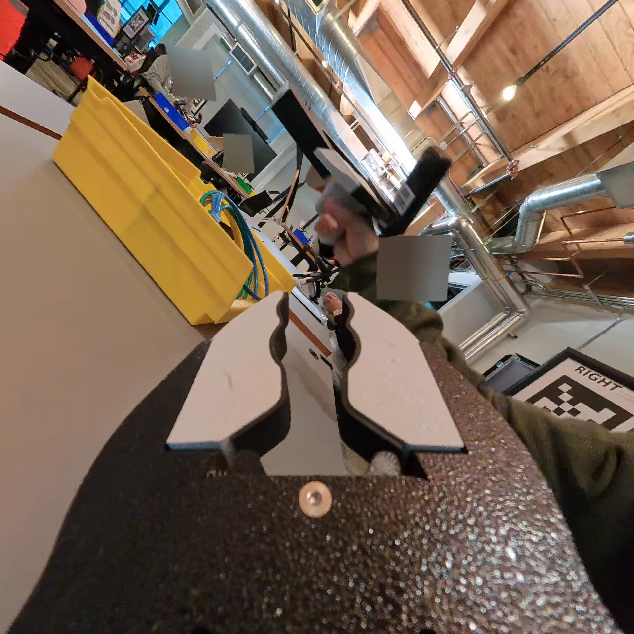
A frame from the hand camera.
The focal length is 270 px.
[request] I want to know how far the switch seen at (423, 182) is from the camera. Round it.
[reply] 33 centimeters
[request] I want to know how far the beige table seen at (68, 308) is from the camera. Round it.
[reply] 19 centimeters
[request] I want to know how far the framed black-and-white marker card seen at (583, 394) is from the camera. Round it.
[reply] 63 centimeters
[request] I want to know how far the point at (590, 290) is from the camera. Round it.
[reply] 285 centimeters
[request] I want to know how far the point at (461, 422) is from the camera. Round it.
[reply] 7 centimeters
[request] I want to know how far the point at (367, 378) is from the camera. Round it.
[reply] 8 centimeters
